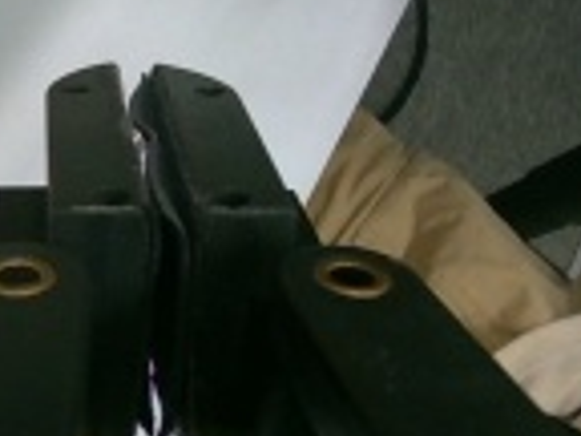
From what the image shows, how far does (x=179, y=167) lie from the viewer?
9.1 centimetres

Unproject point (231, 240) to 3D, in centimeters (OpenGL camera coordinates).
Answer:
(-0.6, -0.2, -8.5)

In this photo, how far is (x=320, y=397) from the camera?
2.81 inches

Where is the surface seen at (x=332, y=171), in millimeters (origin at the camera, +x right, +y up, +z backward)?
(22, 28, -539)

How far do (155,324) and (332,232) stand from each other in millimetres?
440

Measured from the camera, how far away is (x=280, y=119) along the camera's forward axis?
0.369m

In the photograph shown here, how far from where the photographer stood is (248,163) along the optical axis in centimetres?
9.3

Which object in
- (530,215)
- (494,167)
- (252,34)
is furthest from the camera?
(494,167)

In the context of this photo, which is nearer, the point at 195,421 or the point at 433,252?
the point at 195,421

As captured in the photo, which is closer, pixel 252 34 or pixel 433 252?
pixel 252 34

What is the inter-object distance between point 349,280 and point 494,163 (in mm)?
1220

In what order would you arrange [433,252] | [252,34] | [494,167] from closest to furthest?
1. [252,34]
2. [433,252]
3. [494,167]

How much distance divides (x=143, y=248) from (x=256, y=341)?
1.4 cm

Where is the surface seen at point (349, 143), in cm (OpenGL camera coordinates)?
(3.2, 4.5, -55.1)

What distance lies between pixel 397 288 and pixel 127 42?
0.916 ft

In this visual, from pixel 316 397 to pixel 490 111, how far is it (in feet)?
4.106

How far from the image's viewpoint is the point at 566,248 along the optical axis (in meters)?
1.359

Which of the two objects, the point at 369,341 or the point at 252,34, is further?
the point at 252,34

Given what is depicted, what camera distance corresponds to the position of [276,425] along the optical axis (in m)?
0.087

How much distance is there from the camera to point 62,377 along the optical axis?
0.064 metres

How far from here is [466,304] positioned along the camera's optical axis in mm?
537

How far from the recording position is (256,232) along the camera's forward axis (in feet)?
0.281
